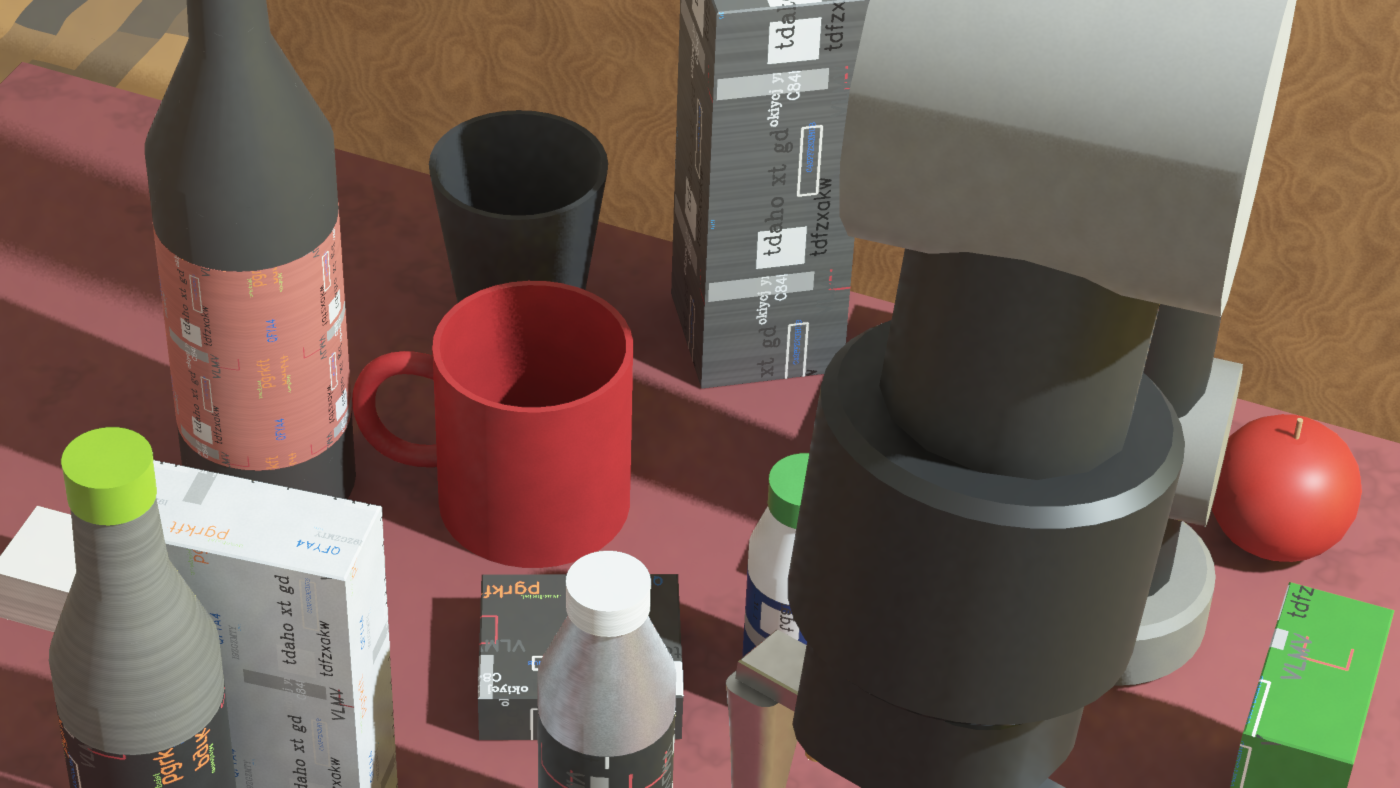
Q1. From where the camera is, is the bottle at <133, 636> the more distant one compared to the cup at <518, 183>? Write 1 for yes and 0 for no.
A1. 0

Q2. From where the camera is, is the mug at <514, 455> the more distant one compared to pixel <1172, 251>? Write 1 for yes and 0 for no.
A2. 1

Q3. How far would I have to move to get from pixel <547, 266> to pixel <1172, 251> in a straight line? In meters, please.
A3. Approx. 0.83 m

